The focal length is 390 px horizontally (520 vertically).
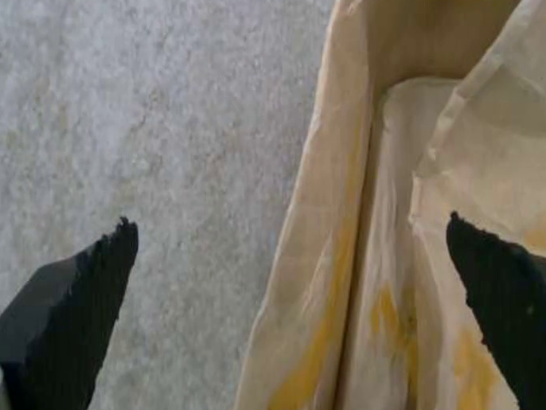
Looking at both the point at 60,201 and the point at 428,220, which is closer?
the point at 428,220

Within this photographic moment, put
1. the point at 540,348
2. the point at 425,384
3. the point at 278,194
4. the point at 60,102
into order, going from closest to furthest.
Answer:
1. the point at 540,348
2. the point at 425,384
3. the point at 278,194
4. the point at 60,102

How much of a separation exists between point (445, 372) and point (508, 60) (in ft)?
0.278

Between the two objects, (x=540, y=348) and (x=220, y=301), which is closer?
(x=540, y=348)

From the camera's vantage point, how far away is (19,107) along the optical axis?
25.4 centimetres

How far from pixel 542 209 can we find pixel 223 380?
0.150 metres

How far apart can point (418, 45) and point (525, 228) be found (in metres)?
0.068

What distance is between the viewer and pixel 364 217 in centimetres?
17.1

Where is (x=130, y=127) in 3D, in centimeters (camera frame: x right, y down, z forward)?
(-8.2, -3.3, 22.4)

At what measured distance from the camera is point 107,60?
23.3 centimetres

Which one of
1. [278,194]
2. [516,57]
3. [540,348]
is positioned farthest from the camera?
[278,194]

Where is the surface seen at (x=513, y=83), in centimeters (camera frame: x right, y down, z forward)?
(7.6, -2.8, 12.5)

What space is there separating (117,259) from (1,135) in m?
0.207

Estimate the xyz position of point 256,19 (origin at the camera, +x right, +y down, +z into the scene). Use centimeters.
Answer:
(-0.8, -7.1, 20.4)

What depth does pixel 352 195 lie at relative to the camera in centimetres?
14.6

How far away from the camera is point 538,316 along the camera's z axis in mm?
87

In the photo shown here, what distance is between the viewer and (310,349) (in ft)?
0.435

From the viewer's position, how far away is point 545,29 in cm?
11.6

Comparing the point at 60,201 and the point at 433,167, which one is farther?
the point at 60,201

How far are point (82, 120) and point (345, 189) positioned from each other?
176 mm

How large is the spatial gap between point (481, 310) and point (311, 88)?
113 mm

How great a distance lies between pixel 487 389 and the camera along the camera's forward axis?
0.142 meters

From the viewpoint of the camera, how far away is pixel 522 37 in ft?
0.382
